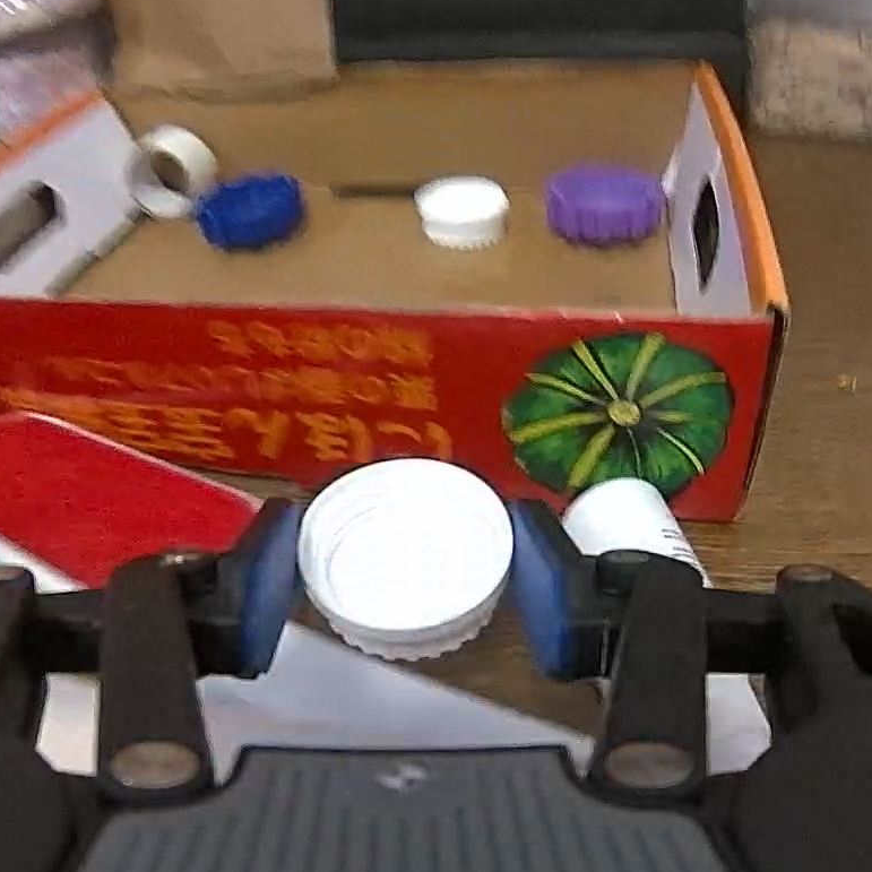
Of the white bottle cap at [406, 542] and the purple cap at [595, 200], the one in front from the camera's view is the white bottle cap.
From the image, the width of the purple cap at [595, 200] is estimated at 5.5 cm.
